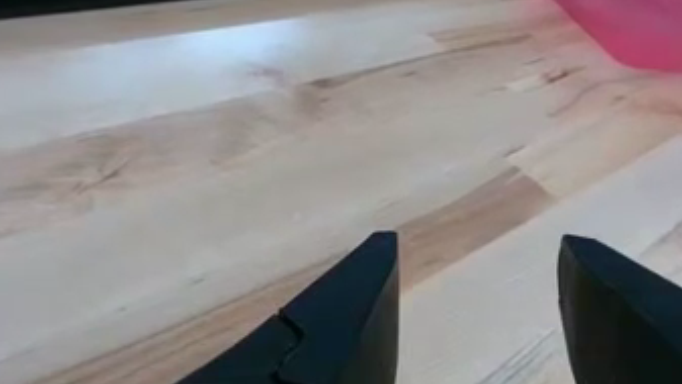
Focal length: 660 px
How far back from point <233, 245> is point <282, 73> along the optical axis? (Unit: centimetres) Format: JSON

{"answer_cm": 9.6}

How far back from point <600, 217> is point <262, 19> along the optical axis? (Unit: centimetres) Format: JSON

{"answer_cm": 7.4}

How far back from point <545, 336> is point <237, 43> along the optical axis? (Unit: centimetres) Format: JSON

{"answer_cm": 11.3}

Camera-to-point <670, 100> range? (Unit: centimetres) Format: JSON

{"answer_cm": 43.2}

